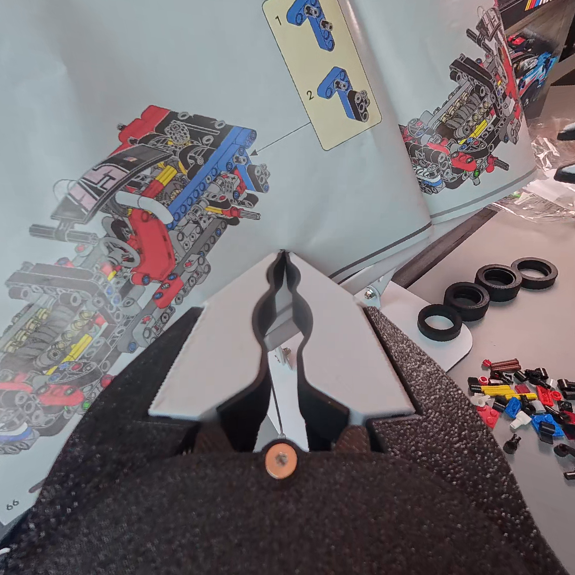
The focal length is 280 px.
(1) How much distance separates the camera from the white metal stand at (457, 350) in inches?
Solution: roughly 11.2 inches
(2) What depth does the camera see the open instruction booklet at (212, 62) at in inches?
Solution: roughly 4.6 inches
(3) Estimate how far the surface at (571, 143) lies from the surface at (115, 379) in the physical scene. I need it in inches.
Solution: roughly 25.5 inches
